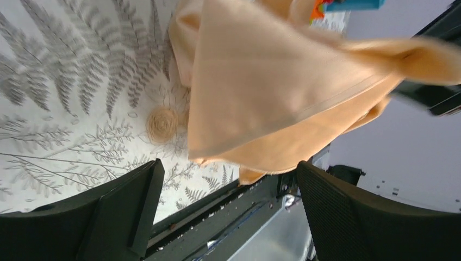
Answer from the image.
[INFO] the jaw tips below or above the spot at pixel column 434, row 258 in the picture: Above.
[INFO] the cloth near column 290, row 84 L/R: Right.
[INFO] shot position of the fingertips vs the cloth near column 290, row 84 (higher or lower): Lower.
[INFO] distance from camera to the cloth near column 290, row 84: 129 mm.
